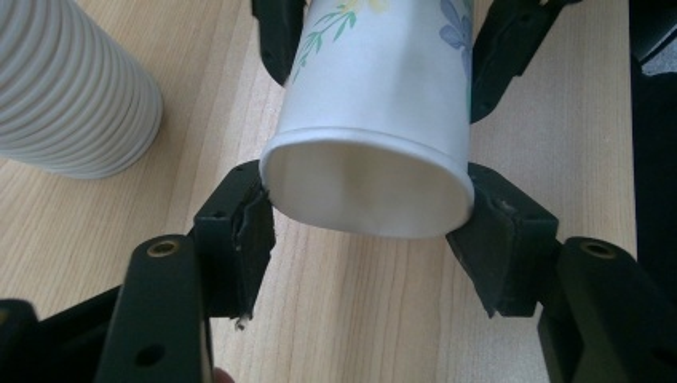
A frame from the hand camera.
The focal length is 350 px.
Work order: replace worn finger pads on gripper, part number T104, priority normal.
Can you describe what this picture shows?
A black gripper holds a white cup with a floral pattern above a light wood-grain surface, with a ridged white object at the upper left.
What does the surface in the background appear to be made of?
It appears to be made of wood or a wood-look laminate.
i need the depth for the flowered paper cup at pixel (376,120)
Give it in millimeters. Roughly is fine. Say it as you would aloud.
sixty-eight millimetres
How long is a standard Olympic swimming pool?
50 metres
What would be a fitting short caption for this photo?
Gripper holding a floral cup
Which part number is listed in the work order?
The part number listed is T104.
